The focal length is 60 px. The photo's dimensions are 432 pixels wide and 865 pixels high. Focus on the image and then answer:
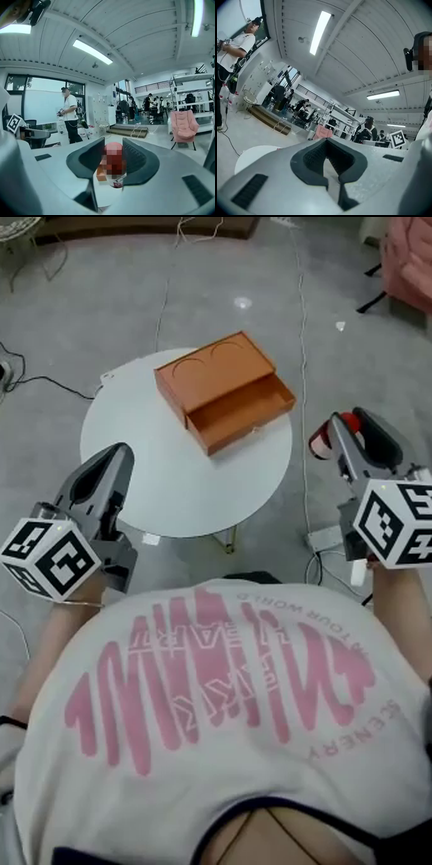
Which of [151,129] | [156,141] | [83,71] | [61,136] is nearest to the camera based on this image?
[156,141]

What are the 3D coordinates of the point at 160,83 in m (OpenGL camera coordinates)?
(5.020, 2.278, -4.651)

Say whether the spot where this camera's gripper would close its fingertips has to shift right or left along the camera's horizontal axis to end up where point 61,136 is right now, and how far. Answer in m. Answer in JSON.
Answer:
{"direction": "left", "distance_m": 1.570}

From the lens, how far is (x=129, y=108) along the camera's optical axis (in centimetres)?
411.9

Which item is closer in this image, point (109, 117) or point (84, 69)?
point (84, 69)

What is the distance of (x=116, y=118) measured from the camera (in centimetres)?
441.6

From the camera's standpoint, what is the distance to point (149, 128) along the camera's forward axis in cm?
229.7

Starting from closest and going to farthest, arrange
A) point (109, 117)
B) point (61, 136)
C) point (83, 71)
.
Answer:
point (61, 136), point (83, 71), point (109, 117)

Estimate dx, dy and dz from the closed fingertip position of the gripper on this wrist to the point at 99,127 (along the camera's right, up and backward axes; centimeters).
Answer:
(-38.2, -87.1, -271.3)

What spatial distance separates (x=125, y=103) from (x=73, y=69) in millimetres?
3686

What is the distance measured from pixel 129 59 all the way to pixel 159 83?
4.952 meters

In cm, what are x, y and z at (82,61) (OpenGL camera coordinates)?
(-97.5, 171.8, -202.9)

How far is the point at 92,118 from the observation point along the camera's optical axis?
2.819m

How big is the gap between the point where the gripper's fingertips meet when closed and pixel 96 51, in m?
1.916

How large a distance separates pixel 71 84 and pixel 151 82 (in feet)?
21.950

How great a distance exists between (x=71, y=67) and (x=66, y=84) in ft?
2.657

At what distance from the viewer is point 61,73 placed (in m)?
2.202

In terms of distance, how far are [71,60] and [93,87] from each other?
178.4 cm

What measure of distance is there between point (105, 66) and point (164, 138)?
11.621 feet

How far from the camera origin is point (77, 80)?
116.37 inches

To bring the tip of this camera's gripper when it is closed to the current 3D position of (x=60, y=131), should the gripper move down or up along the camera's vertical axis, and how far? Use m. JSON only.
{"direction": "down", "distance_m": 0.756}

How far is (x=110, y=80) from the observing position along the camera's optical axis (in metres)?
3.731

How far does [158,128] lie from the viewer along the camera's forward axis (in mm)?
2036

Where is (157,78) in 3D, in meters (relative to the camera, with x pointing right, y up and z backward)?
(4.781, 2.859, -4.768)

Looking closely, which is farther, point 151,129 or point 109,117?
point 109,117

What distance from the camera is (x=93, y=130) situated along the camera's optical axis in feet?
8.361

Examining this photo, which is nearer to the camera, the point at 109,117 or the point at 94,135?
the point at 94,135
